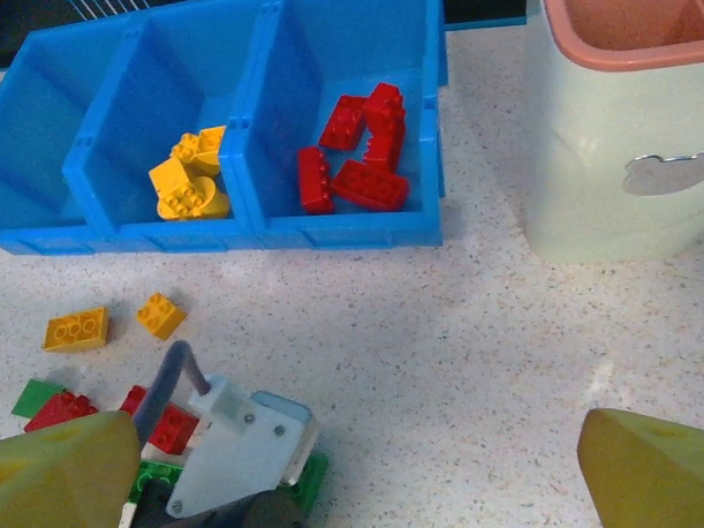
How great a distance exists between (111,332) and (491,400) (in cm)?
35.6

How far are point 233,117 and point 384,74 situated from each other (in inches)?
7.78

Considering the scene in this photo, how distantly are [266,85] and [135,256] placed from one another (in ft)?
0.762

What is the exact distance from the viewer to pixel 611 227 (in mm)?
295

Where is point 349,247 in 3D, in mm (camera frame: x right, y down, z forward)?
(-2, -14, 383)

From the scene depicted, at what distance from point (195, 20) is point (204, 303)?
28.7cm

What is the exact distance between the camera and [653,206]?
269 mm

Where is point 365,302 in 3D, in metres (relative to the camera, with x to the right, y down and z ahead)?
(0.012, 0.033, 0.382)

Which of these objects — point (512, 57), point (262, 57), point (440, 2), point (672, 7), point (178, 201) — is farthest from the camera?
point (512, 57)

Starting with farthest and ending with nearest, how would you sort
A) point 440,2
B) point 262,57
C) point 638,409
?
1. point 262,57
2. point 440,2
3. point 638,409

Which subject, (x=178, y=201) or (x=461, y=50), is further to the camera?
(x=461, y=50)

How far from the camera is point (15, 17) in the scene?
638 millimetres

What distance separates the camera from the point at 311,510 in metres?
0.323

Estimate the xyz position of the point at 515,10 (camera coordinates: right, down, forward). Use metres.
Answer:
(0.178, -0.276, 0.489)

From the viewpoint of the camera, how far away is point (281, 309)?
400 mm

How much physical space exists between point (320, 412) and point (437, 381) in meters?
0.094

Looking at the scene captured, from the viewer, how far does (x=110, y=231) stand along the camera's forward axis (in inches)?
16.26

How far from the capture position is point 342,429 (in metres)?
0.342

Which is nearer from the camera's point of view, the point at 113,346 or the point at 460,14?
the point at 113,346

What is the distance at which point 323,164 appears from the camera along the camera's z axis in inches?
16.50

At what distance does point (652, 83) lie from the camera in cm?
18.4

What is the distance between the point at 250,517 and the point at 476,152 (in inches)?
14.27

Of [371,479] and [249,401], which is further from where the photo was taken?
[371,479]
